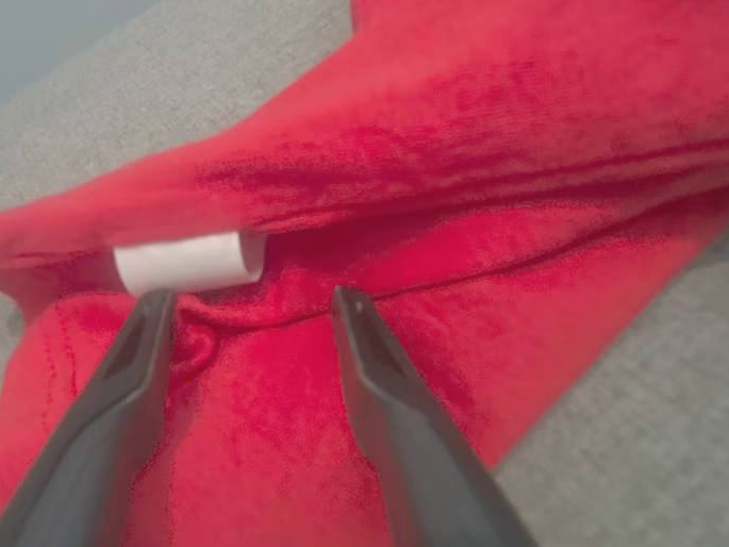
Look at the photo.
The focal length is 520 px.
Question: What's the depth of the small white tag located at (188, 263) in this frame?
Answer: 10.0 centimeters

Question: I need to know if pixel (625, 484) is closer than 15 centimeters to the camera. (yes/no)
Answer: Yes

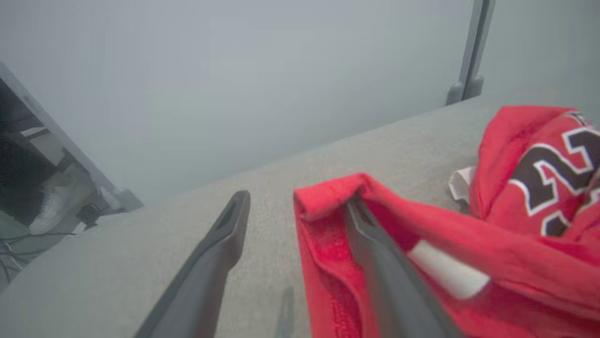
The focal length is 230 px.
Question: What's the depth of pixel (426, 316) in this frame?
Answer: 5.3 centimeters

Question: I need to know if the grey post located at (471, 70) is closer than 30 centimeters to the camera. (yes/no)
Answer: No

